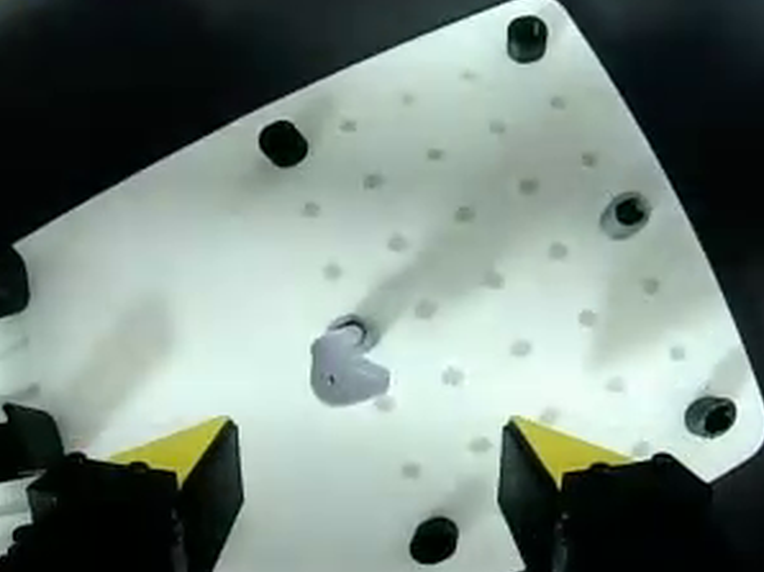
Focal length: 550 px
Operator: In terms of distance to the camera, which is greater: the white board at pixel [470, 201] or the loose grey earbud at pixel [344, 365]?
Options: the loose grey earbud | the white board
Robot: the white board
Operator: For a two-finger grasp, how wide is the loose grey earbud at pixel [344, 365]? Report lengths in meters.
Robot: 0.014 meters.
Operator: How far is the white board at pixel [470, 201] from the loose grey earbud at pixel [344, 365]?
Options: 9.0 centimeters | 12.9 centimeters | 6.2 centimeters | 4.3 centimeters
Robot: 6.2 centimeters
